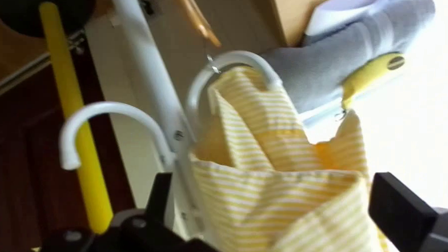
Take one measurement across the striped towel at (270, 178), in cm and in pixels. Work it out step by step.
Actual span ≈ 16.2 cm
Edge pixels: (202, 194), (365, 157)
Span in the image = √((365 − 202)² + (194 − 157)²) = 167 px
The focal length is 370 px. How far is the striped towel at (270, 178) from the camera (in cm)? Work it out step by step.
Depth = focal length × actual span ÷ span in the image = 370 × 16.2 ÷ 167 = 35.9 cm
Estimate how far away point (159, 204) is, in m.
0.13
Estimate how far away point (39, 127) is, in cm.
151.3
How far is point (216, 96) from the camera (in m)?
0.45
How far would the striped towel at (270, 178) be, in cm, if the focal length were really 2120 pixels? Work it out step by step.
Depth = focal length × actual span ÷ span in the image = 2120 × 16.2 ÷ 167 = 205.7 cm
